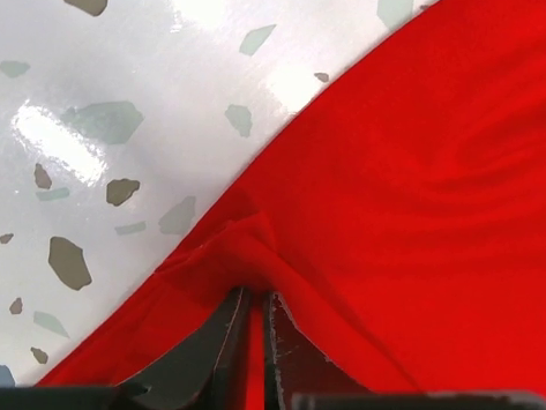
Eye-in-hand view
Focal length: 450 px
**Question:** Of the two, the point at (x=321, y=404) and the point at (x=237, y=58), which is closest to the camera?
**Answer:** point at (x=321, y=404)

**Question:** what's the real distance the point at (x=321, y=404) to the point at (x=237, y=58)
Use centimetres. No need to be exact. Number only.
**Answer:** 13

**Question:** How far back from the lens is the point at (x=209, y=300)? Use centimetres. No need to be exact. Number only.
**Answer:** 17

